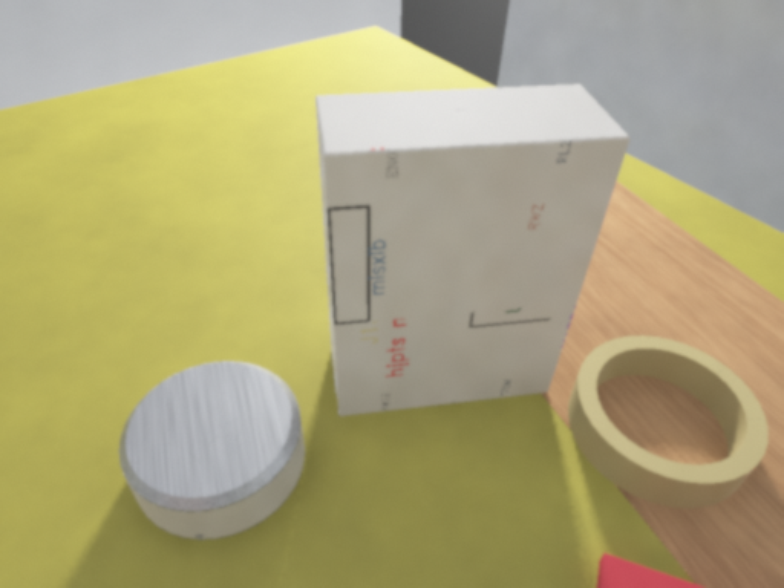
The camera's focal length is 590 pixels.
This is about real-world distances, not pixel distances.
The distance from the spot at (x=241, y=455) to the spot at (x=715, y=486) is 22.4 centimetres.
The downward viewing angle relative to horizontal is 42 degrees.
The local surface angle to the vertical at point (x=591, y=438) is 1 degree.
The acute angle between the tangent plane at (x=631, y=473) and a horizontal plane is 90 degrees.
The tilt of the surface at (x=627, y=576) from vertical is 90 degrees.
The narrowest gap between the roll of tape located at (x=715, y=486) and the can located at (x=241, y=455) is 14.6 centimetres.
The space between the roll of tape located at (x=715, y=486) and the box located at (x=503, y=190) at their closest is 1.2 centimetres.
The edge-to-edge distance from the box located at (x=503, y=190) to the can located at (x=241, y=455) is 2.3 centimetres.
